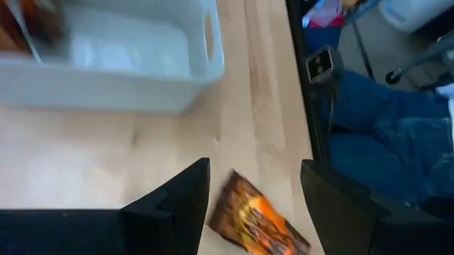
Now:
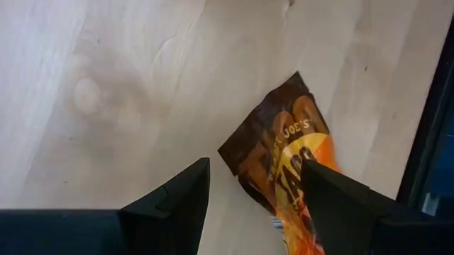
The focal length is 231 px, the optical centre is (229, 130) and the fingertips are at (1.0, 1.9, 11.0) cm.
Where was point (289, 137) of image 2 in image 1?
[240, 205]
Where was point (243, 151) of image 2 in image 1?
[217, 221]
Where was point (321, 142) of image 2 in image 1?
[260, 202]
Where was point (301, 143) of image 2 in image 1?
[248, 206]
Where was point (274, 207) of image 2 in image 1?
[244, 245]
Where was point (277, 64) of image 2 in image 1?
[220, 168]
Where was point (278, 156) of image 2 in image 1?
[237, 217]
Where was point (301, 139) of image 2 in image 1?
[247, 204]
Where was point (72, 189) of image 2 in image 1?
out of view
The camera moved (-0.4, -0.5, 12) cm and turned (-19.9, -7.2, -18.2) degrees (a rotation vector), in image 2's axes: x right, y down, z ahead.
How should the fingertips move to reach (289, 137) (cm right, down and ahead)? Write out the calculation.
In image 1: (240, 205)
Lens distortion: small
Without the rotation = (240, 205) rotated by (19.9, 7.2, 18.2) degrees = (257, 128)
Shift in x = 257 - 289 = -32 px
Pixels from centre = 257 - 229 = 28 px
Depth = (focal length * move right - pixels from centre * move ahead) / shift = (231 * (-0.4) - 28 * 12) / (-32) = (-92.4 - 336) / (-32) = -428.4 / (-32) = 13.4 cm
Right of the camera = (x - centre x) * depth / focal length = (289 - 229) * 13.4 / 231 = 3.5 cm
Down from the camera = (y - centre y) * depth / focal length = (137 - 130) * 13.4 / 231 = 0.4 cm
From the fingertips = (right, down, depth) - fingertips = (3.5, 0.4, 13.4) - (1.0, 1.9, 11.0) = (2.5, -1.5, 2.4) cm
Would closing now pinch that exact spot? no
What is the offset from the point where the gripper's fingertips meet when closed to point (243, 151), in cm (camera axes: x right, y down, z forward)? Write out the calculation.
In image 1: (217, 221)
Lens distortion: small, but the point shifts too little to triangulate reliably
Estimated depth ≈ 12.8 cm
Right of the camera = (x - centre x) * depth / focal length = (243 - 229) * 12.8 / 231 = 0.8 cm
Down from the camera = (y - centre y) * depth / focal length = (151 - 130) * 12.8 / 231 = 1.2 cm
From the fingertips = (right, down, depth) - fingertips = (0.8, 1.2, 12.8) - (1.0, 1.9, 11.0) = (-0.2, -0.7, 1.8) cm
Would closing now pinch that exact spot? no
